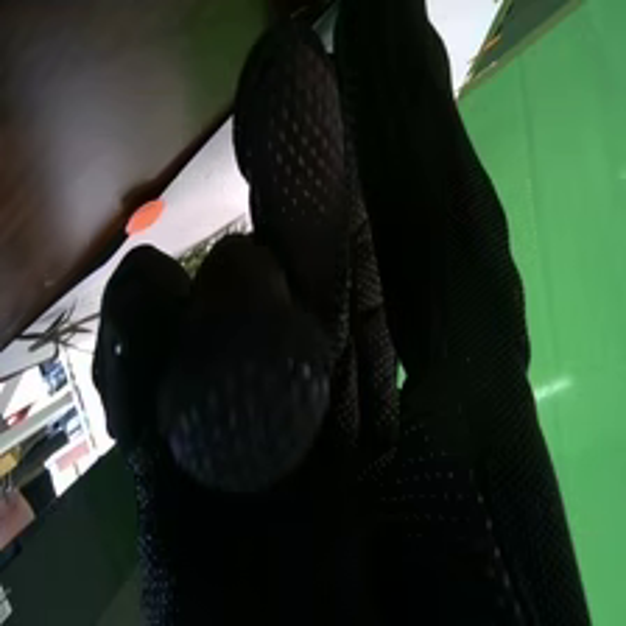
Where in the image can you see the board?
[210,197]

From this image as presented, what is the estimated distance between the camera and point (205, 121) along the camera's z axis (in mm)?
107

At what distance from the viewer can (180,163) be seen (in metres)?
0.121
